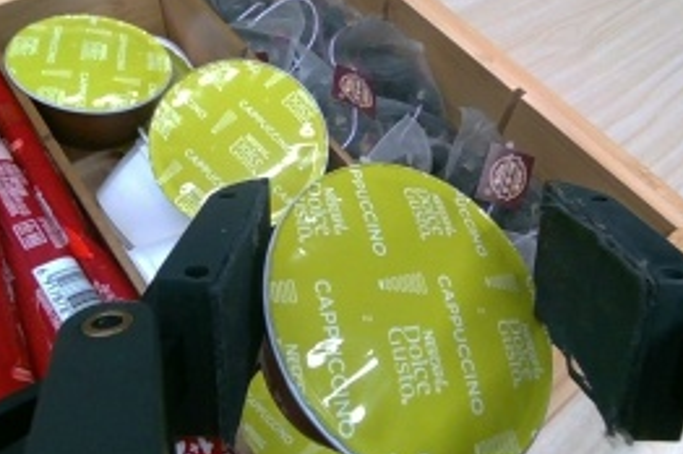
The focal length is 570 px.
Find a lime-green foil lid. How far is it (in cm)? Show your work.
Pixel: (405, 340)
Edges: (289, 208), (528, 448)
Apparent size = sqrt((528 - 289)^2 + (448 - 208)^2) = 339 px
Actual size: about 5.3 cm
Depth = focal length * actual size / apparent size = 570 * 5.3 / 339 = 8.9 cm
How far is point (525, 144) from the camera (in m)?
0.204
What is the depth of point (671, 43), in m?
0.335
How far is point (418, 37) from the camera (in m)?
0.223
